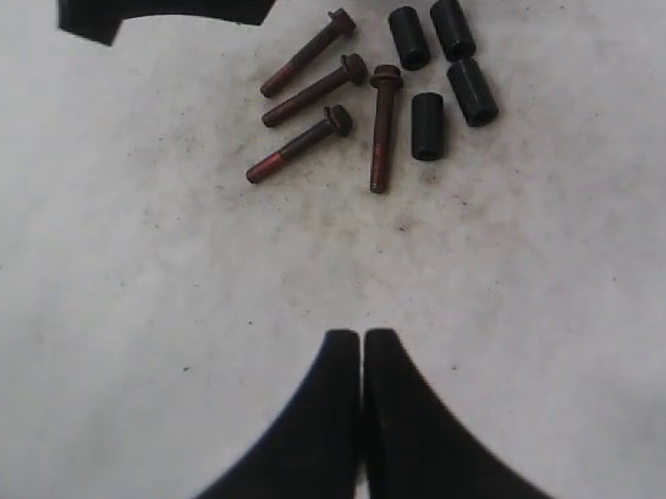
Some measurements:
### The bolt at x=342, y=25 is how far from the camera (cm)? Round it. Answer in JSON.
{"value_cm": 37}

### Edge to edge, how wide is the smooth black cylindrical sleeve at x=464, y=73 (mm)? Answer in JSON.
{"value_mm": 17}

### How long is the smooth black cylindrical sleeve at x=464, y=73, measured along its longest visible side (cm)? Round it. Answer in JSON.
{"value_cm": 4}

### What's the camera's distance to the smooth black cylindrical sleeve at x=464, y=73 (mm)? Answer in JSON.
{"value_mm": 321}

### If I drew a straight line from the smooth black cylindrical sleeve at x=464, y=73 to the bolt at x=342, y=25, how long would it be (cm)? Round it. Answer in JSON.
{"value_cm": 9}

